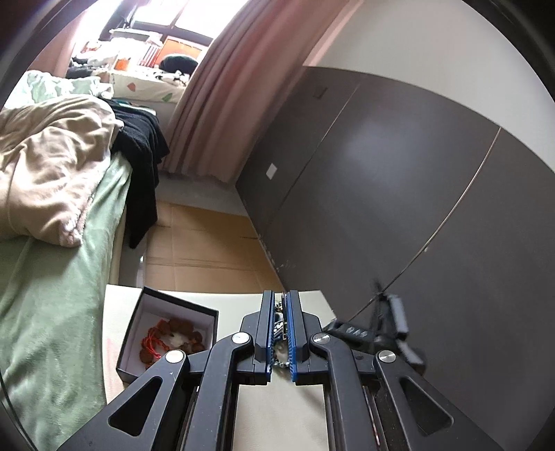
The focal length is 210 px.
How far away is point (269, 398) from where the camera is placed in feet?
0.785

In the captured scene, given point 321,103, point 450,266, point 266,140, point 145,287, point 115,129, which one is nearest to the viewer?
point 145,287

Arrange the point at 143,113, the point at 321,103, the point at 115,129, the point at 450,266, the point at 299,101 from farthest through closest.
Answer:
the point at 299,101, the point at 321,103, the point at 143,113, the point at 450,266, the point at 115,129

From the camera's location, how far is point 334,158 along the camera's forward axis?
36.92 inches

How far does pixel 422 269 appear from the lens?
1.913 feet

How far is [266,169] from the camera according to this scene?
4.571 feet

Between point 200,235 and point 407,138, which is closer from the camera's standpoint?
point 407,138

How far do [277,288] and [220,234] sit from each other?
17.54 inches

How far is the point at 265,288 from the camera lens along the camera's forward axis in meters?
1.044

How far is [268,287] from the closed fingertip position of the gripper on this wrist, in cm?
95.0

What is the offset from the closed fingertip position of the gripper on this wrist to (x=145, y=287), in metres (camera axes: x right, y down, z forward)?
(-0.160, 0.021, 0.085)

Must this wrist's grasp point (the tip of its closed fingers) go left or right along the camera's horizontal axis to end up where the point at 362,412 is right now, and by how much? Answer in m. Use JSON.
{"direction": "right", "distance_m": 0.023}

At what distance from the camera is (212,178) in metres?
1.674

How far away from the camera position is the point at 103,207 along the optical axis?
0.336 m

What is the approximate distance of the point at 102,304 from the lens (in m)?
0.229

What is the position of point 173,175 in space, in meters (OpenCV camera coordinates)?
(-0.796, -0.498, 1.414)

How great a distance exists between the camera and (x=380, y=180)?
745 millimetres

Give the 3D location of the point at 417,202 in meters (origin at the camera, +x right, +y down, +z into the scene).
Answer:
(0.478, -0.133, 0.620)

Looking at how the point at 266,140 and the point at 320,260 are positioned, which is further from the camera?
the point at 266,140

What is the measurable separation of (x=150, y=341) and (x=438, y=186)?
0.836 m

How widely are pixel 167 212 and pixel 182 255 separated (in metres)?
0.333

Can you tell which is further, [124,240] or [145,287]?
[124,240]

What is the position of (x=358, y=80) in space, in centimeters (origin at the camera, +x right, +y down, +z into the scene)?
(41.6, -84.6, 83.4)

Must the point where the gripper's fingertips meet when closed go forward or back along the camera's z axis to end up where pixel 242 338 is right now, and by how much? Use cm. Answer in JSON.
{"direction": "back", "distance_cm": 5.1}

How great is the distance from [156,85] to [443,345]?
1.987 metres

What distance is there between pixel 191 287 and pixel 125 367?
71.1 centimetres

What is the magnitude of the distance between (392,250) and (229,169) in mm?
1315
